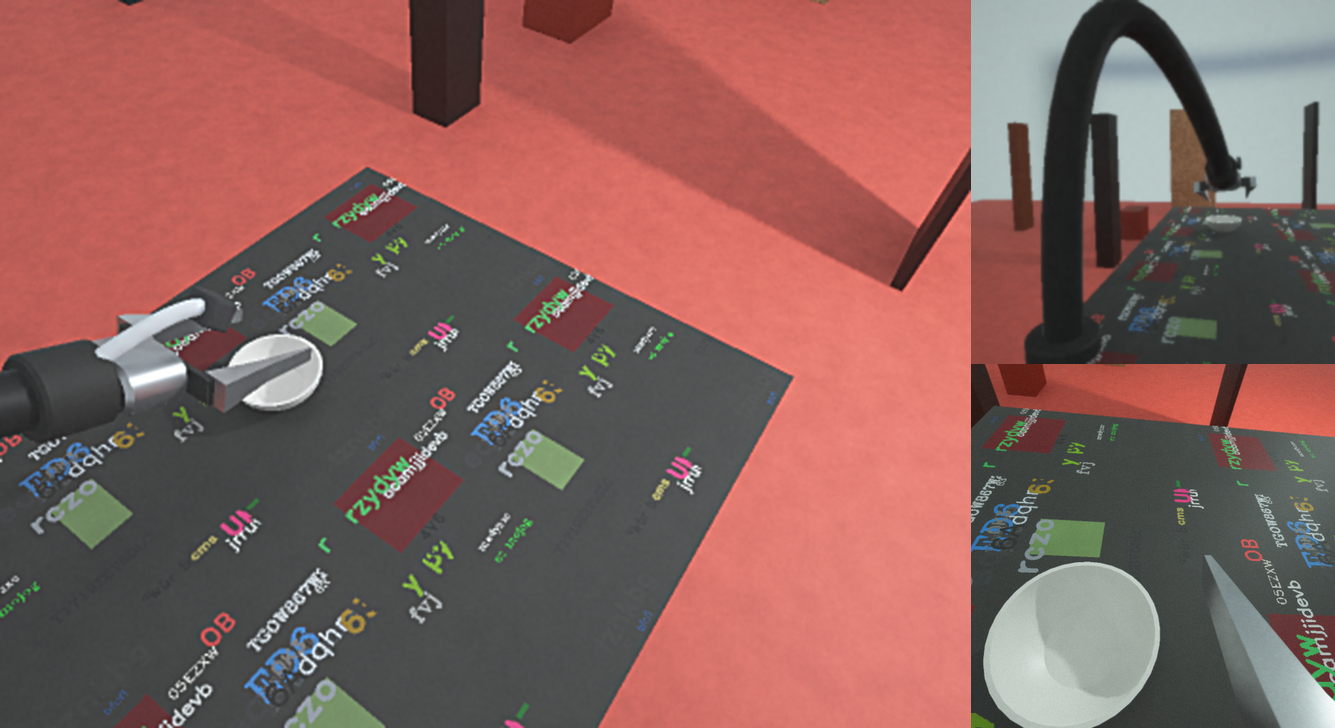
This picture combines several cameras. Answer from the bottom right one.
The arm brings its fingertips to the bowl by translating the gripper 1 inch to the left, 3 inches down and 1 inch forward.
